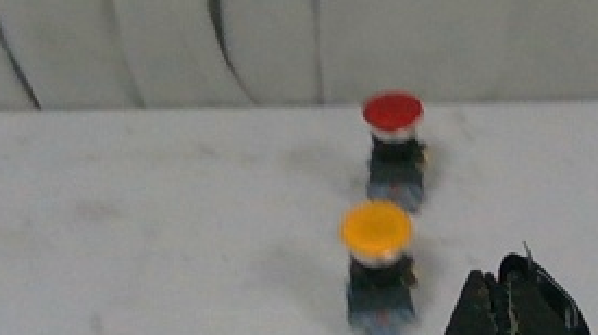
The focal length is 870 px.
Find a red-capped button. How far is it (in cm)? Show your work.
Pixel: (392, 109)
Edges: (364, 112), (422, 112)
Apparent span = 422 - 364 = 58 px
True span ~ 3.8 cm
Depth = focal length * true span / apparent span = 870 * 3.8 / 58 = 57.0 cm
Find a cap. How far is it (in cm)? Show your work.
Pixel: (377, 229)
Edges: (342, 231), (412, 231)
Apparent span = 412 - 342 = 70 px
True span ~ 3.7 cm
Depth = focal length * true span / apparent span = 870 * 3.7 / 70 = 46.0 cm
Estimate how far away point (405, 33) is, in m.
0.64
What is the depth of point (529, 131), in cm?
65.9
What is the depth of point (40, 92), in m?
0.68
